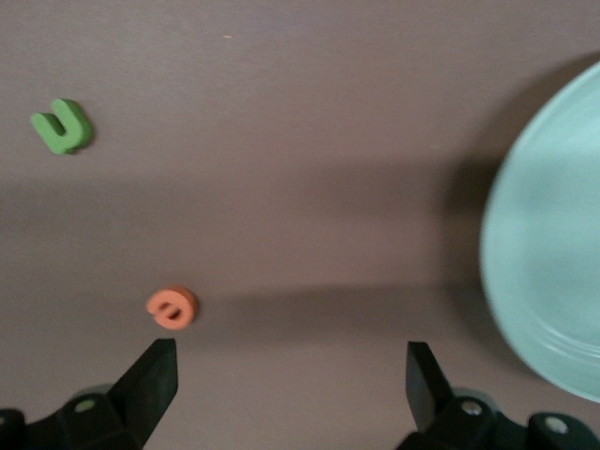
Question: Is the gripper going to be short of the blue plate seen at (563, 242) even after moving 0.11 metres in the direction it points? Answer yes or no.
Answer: no

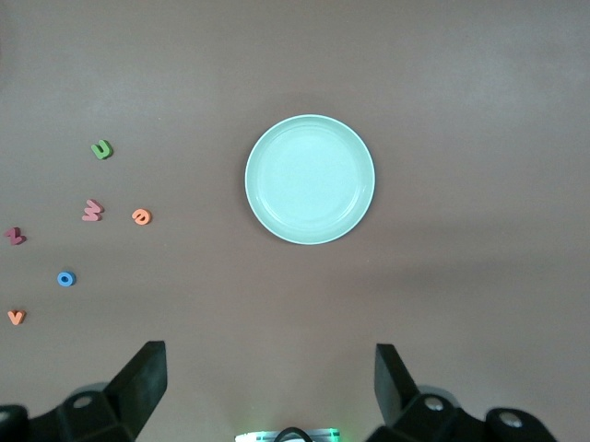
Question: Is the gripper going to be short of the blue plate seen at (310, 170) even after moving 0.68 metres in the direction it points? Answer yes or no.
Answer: no

